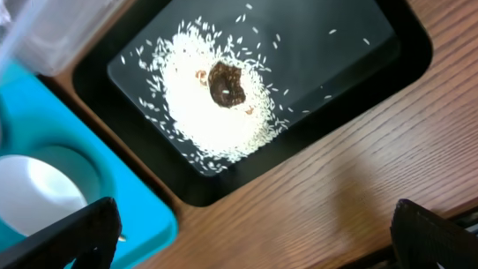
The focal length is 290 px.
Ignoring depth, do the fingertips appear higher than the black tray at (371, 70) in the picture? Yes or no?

No.

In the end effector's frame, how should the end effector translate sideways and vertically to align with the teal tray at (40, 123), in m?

Aligning the claw with the teal tray at (40, 123) in gripper coordinates takes 0.25 metres left and 0.08 metres down.

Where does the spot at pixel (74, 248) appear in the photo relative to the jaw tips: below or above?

In the photo, the spot at pixel (74, 248) is below the jaw tips.

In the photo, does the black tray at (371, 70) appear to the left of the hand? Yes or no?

No.

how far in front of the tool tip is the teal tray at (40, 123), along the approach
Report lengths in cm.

22 centimetres along the approach axis.

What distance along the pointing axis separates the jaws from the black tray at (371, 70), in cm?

Something like 18 centimetres.

